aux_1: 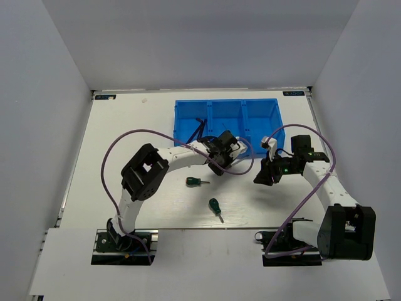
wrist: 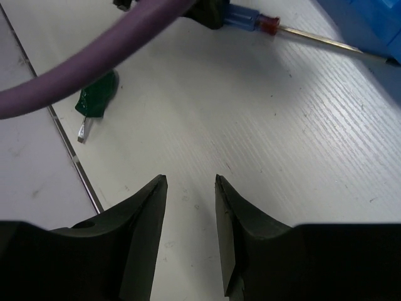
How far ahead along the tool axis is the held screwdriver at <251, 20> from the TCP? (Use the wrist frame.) 14.1 cm
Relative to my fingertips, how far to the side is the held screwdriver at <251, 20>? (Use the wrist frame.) right 4.9 cm
